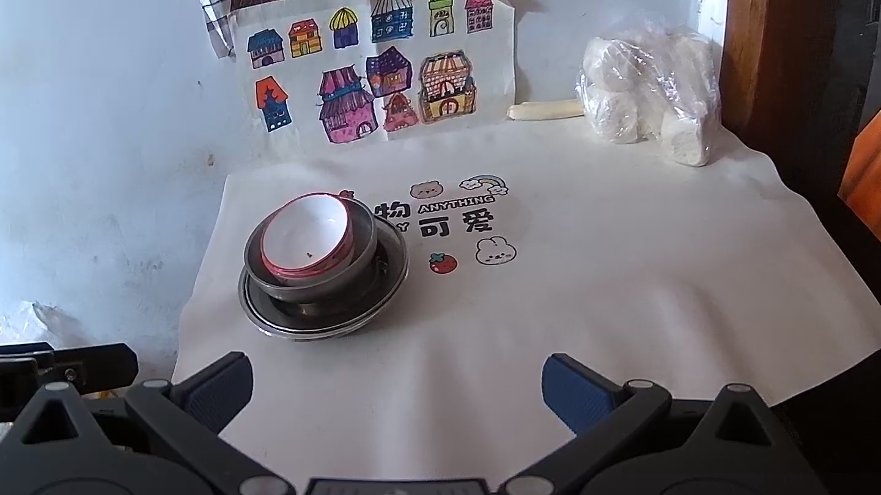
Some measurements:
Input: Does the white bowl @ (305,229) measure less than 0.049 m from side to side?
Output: no
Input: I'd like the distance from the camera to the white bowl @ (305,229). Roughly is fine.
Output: 41 cm
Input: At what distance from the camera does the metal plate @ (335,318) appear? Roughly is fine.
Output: 38 cm
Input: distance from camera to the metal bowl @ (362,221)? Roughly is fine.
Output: 41 cm
